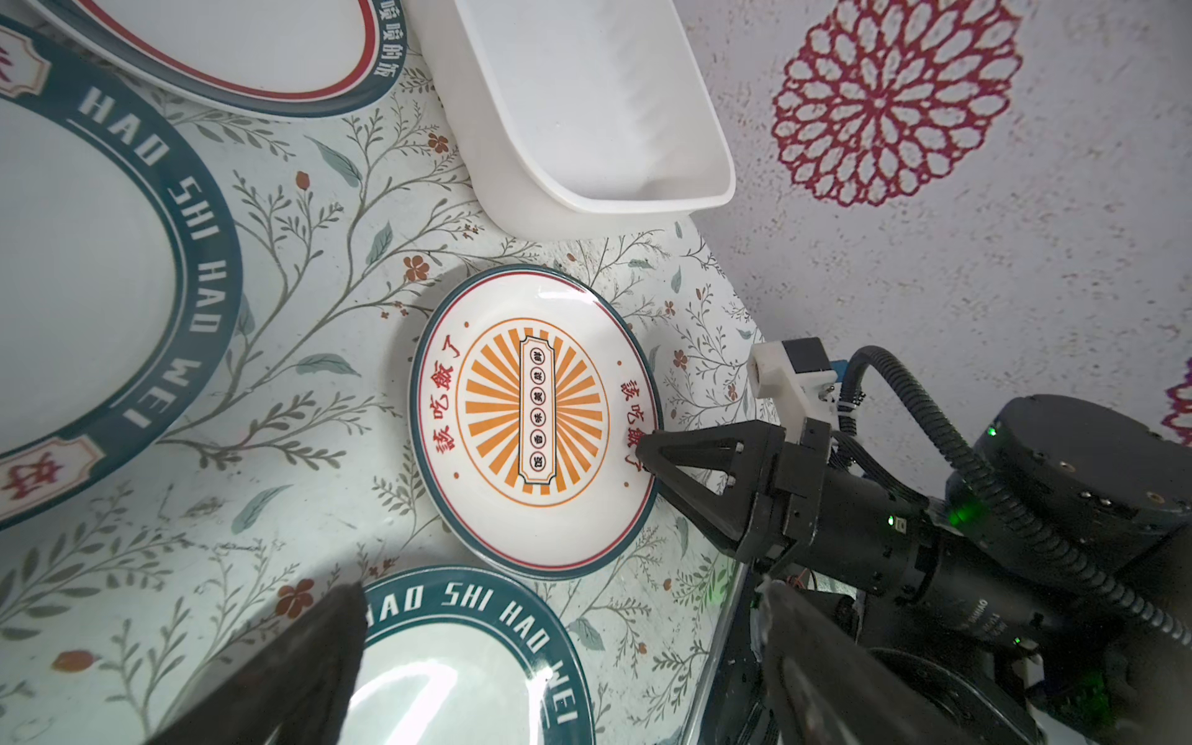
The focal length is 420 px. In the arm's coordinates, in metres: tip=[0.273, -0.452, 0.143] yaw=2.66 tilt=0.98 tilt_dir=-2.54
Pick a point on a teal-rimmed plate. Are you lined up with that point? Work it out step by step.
Teal-rimmed plate: at (118, 231)
Spot straight below the gripper: (410, 569)
Error right in the picture ≈ -0.129 m
Error up in the picture ≈ 0.122 m
Picture right, in the arm's axes = (cos(yaw), sin(yaw)) = (cos(2.66), sin(2.66)) = (-0.886, 0.463)
Picture up, in the arm's axes = (-sin(yaw), cos(yaw)) = (-0.463, -0.886)
Move = error right × picture right + error up × picture up = -0.129 × (-0.886, 0.463) + 0.122 × (-0.463, -0.886) = (0.058, -0.168) m
New position = tip + move = (0.273, -0.452) + (0.058, -0.168) = (0.331, -0.620) m
Distance to move = √(0.058² + (-0.168)²) = 0.178 m
Lined up (within 0.02 m)? 0.178 ≥ 0.02, so no
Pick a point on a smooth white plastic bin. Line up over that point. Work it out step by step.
Smooth white plastic bin: at (581, 117)
Spot straight below the gripper: (410, 569)
Error right in the picture ≈ 0.103 m
Error up in the picture ≈ 0.330 m
Picture right, in the arm's axes = (cos(yaw), sin(yaw)) = (cos(2.66), sin(2.66)) = (-0.886, 0.463)
Picture up, in the arm's axes = (-sin(yaw), cos(yaw)) = (-0.463, -0.886)
Move = error right × picture right + error up × picture up = 0.103 × (-0.886, 0.463) + 0.330 × (-0.463, -0.886) = (-0.244, -0.245) m
New position = tip + move = (0.273, -0.452) + (-0.244, -0.245) = (0.029, -0.697) m
Distance to move = √((-0.244)² + (-0.245)²) = 0.346 m
Lined up before moving (within 0.02 m)? 0.346 ≥ 0.02, so no
